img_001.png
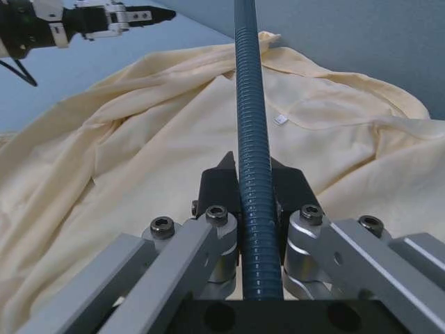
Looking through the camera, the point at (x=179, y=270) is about 7.4 cm away.
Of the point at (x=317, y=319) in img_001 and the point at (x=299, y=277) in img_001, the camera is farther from the point at (x=299, y=277) in img_001.
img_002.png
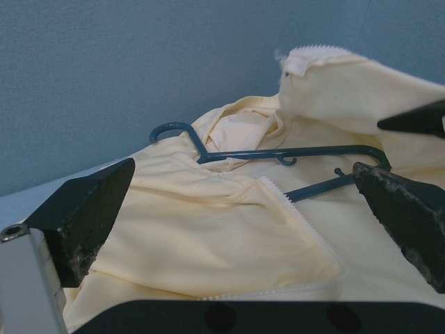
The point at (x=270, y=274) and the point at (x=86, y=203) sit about 13.7 cm from each other.
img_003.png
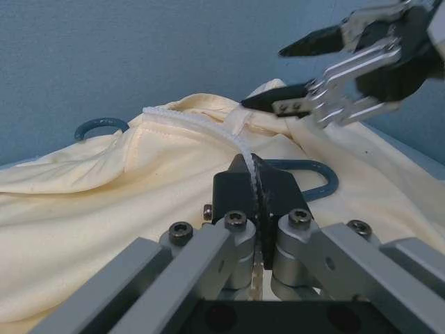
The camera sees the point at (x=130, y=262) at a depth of 8.9 cm.
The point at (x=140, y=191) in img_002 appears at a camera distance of 24.1 cm.
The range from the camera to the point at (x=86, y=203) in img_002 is 8.0 cm.
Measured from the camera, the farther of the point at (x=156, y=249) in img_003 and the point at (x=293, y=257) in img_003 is the point at (x=293, y=257) in img_003.
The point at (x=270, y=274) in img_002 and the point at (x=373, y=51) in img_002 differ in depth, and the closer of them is the point at (x=270, y=274) in img_002.
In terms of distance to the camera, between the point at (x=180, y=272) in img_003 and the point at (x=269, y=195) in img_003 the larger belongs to the point at (x=269, y=195) in img_003.
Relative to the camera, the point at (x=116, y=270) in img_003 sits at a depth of 8.5 cm.
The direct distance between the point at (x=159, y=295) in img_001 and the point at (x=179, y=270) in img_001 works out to 1.0 cm.
